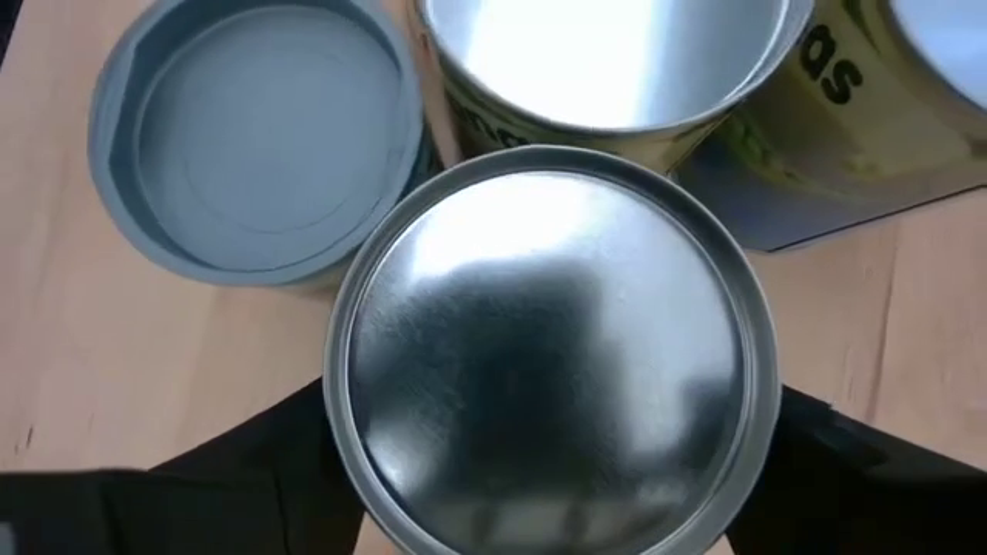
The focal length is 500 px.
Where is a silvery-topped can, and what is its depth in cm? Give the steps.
Location: (548, 347)
Edges: (327, 349), (774, 349)
Size in the image = 774 − 327 = 447 px
Physical size ≈ 6.4 cm
Depth = focal length × physical size ÷ size in the image = 500 × 6.4 ÷ 447 = 7.2 cm
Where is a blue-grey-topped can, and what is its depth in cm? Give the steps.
Location: (255, 139)
Edges: (88, 143), (420, 143)
Size in the image = 420 − 88 = 332 px
Physical size ≈ 6.1 cm
Depth = focal length × physical size ÷ size in the image = 500 × 6.1 ÷ 332 = 9.2 cm
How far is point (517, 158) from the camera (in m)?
0.075
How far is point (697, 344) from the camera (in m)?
0.072
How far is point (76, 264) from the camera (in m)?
0.185
